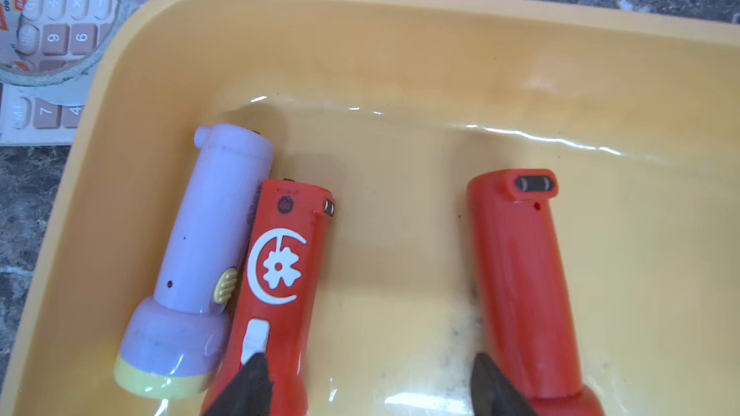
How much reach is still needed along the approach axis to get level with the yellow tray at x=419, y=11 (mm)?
About 76 mm.

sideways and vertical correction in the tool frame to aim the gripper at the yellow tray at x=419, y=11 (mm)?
18 mm to the right and 84 mm up.

